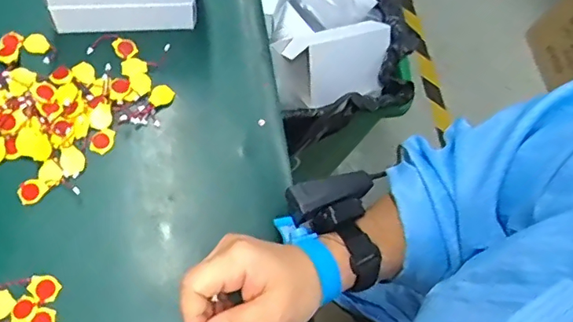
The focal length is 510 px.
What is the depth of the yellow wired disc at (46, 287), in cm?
40.5
